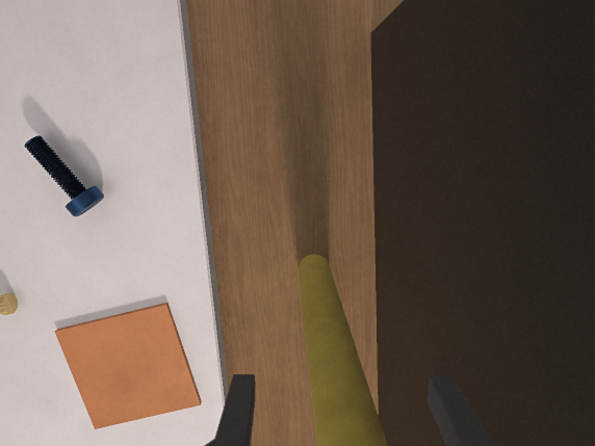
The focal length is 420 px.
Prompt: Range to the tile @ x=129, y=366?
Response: That's 40.4 cm.

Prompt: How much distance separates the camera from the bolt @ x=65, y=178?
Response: Estimated at 34.4 cm.

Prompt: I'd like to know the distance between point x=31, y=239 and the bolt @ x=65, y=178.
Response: ~7.8 cm

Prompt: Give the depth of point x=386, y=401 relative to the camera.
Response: Close to 119.5 cm.

